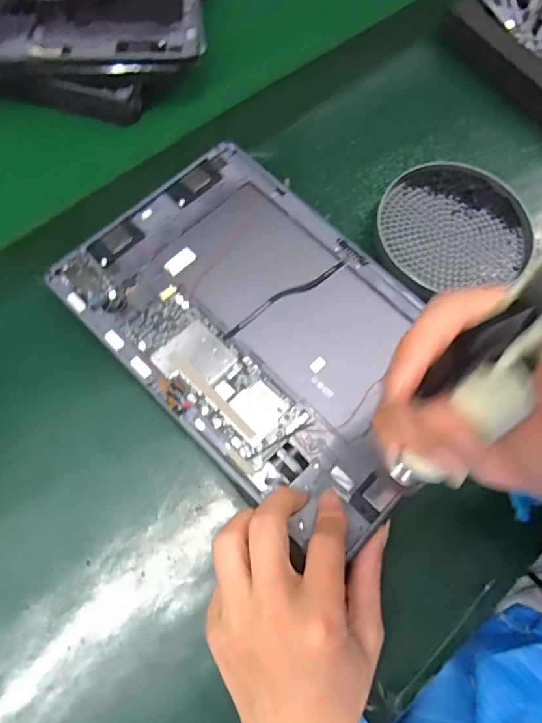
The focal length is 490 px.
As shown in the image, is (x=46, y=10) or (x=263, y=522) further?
(x=46, y=10)

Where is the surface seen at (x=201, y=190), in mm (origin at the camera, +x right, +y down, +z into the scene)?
(-49, -121, 348)

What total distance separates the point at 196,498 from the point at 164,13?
370 millimetres

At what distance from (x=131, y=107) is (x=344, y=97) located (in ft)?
0.573

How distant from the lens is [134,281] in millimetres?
322

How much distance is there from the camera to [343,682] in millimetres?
223

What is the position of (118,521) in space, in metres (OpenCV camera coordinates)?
(-0.094, 0.099, 0.300)

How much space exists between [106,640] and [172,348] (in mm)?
172

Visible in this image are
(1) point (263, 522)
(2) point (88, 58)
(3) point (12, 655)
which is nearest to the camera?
(1) point (263, 522)

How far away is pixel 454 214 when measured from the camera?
37.6 cm

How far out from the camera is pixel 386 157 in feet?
1.316

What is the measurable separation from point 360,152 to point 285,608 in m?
0.342

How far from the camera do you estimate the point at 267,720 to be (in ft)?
0.743

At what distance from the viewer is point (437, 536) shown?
13.14 inches

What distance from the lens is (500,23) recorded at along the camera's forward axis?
1.376 ft

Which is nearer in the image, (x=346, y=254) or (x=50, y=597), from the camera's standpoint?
(x=50, y=597)

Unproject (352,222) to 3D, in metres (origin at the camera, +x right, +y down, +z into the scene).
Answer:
(0.063, -0.107, 0.379)

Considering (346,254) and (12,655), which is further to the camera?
(346,254)

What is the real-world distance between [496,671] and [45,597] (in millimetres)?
259

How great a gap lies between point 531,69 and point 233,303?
0.325 meters

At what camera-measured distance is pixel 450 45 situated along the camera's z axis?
0.423 metres

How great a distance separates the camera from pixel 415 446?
0.191 meters

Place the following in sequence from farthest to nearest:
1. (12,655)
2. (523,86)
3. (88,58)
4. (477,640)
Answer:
(523,86), (88,58), (477,640), (12,655)
